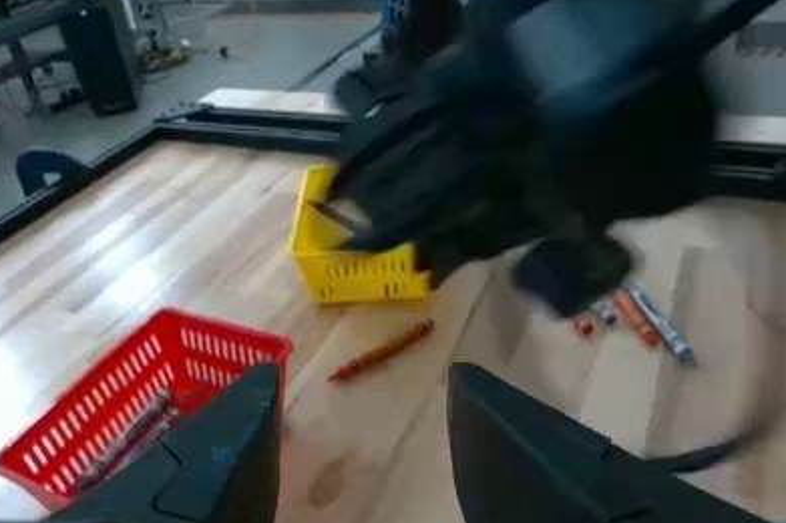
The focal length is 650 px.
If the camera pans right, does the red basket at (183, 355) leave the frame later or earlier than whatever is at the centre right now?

Earlier.

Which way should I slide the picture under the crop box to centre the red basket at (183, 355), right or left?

Right.

